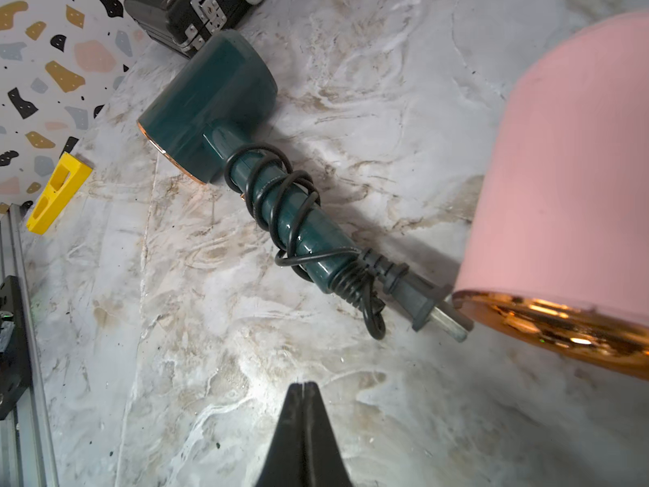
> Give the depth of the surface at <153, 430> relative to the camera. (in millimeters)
about 204 mm
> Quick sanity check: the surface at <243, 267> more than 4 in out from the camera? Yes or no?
yes
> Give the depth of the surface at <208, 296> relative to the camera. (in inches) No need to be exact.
about 9 in
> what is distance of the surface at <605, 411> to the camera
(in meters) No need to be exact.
about 0.12 m
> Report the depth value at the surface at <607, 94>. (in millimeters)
about 99 mm
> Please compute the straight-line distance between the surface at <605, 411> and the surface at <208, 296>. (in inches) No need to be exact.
about 9 in
